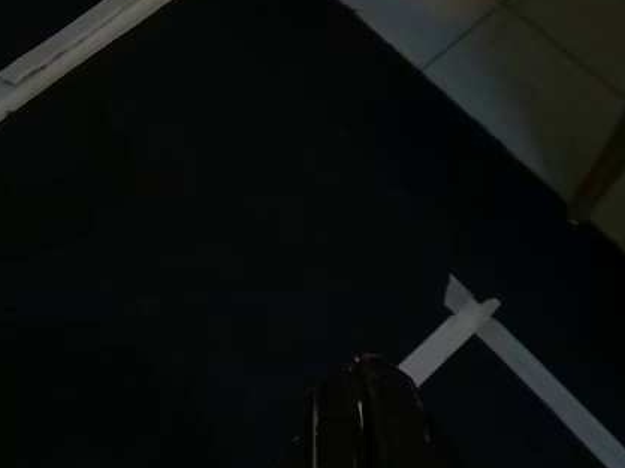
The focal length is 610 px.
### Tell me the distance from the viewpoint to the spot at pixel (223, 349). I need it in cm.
65.5

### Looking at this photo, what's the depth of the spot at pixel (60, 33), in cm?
79.0

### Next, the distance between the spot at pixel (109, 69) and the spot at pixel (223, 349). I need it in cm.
39.1

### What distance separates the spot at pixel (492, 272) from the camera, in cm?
69.1

